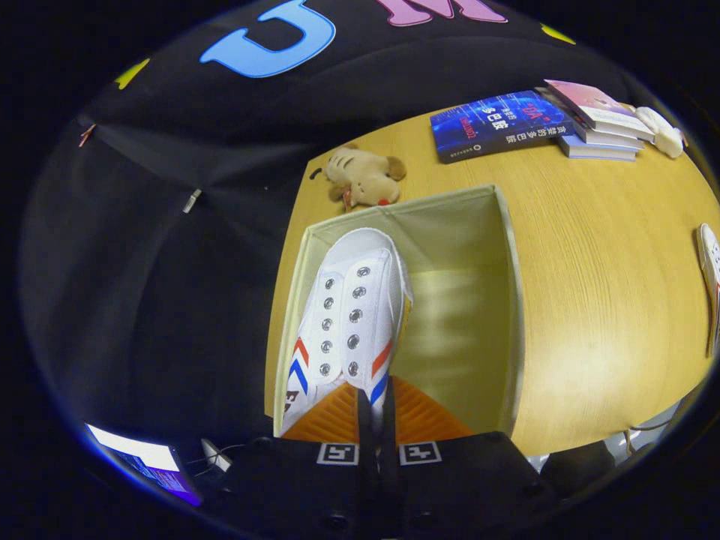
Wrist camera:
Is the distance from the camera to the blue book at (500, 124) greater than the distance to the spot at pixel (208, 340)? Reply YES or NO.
NO
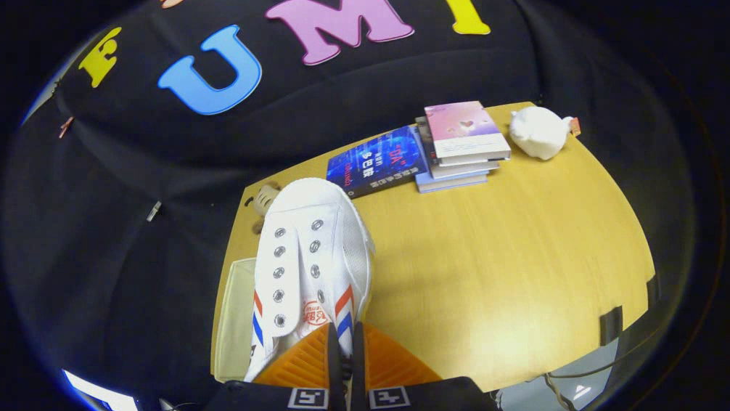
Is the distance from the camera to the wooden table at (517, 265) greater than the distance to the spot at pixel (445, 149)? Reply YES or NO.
NO
